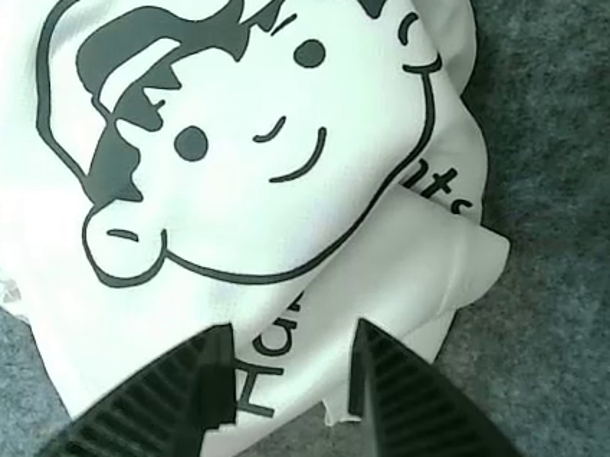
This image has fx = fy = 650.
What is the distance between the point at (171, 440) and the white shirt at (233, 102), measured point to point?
~114 mm
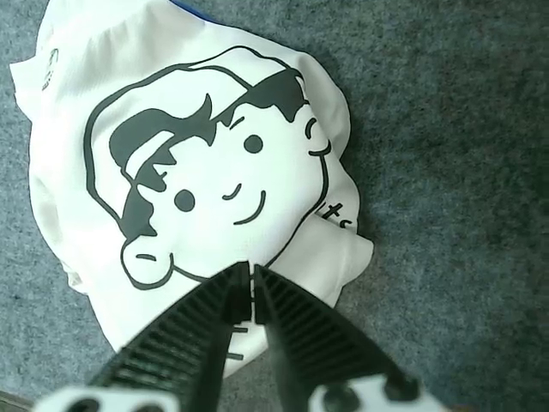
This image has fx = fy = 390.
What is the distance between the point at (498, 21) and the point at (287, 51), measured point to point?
~118 mm
